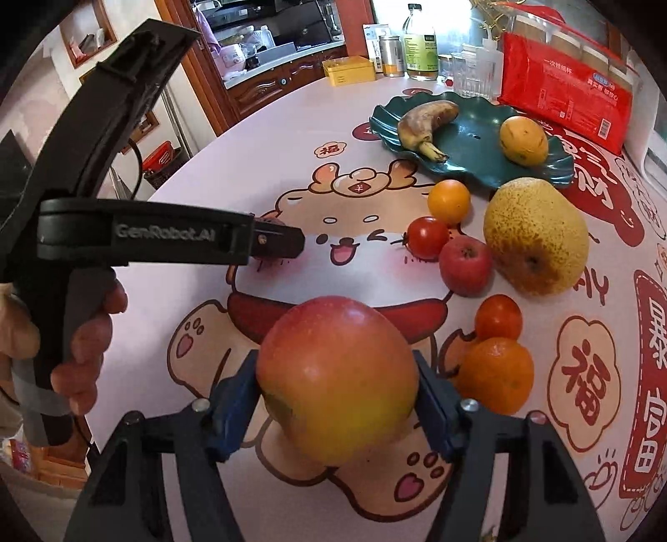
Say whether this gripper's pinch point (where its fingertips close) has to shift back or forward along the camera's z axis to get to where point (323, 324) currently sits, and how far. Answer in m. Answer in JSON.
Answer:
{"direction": "back", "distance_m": 0.043}

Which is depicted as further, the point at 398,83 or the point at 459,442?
the point at 398,83

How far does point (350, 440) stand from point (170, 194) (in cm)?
39.5

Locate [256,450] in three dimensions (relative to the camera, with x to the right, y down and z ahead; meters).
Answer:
(-0.045, 0.093, 0.118)

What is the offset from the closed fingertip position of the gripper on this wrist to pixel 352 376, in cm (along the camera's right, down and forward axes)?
(0.4, -0.9, -5.3)

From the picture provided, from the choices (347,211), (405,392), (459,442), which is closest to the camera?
(459,442)

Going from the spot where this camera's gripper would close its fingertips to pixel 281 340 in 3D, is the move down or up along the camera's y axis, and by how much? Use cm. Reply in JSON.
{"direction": "up", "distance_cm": 1.7}

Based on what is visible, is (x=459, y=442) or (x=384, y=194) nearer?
(x=459, y=442)

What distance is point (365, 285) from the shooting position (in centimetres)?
16.0

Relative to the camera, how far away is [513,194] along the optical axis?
103 millimetres

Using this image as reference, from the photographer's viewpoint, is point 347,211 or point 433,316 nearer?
point 433,316

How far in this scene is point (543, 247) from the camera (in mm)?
91

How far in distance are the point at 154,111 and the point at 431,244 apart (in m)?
1.602

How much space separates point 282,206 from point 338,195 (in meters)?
0.052

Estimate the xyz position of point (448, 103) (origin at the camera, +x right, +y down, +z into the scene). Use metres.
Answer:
(0.138, -0.223, 0.226)

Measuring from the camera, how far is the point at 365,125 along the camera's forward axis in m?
0.284

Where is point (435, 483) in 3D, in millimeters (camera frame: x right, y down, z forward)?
(51, 99, 93)

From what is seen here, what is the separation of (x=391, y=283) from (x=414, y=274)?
17 mm

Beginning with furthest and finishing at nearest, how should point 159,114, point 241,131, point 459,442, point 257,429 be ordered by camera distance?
1. point 159,114
2. point 241,131
3. point 257,429
4. point 459,442

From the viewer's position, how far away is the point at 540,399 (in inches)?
3.88

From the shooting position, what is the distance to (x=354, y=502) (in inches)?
3.76

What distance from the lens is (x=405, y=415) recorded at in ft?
0.276

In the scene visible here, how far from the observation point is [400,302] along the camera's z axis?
149mm

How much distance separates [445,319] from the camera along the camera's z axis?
0.138 meters

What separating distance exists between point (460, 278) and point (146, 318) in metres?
0.252

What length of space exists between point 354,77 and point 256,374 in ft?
1.925

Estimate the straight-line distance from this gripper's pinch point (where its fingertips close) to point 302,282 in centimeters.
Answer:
6.1
